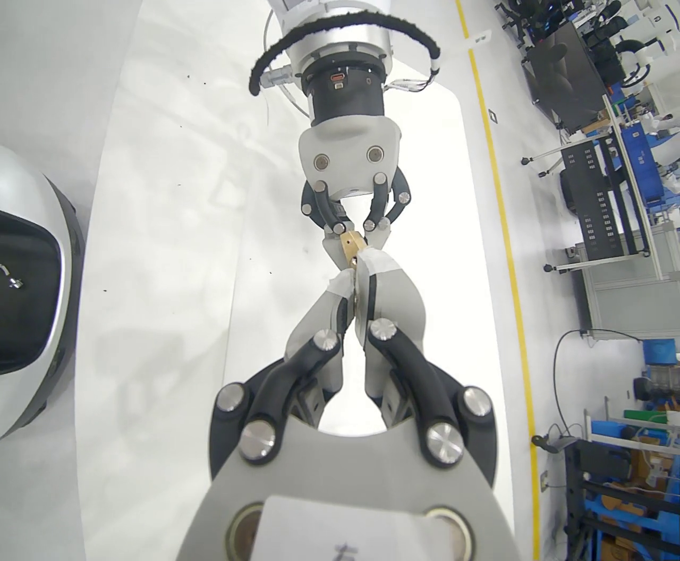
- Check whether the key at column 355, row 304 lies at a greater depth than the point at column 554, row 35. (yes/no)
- No.
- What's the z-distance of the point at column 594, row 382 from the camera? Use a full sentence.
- The point at column 594, row 382 is at a depth of 2.42 metres.
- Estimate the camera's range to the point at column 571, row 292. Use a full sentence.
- The z-distance from the camera to the point at column 571, row 292 is 2.50 metres.
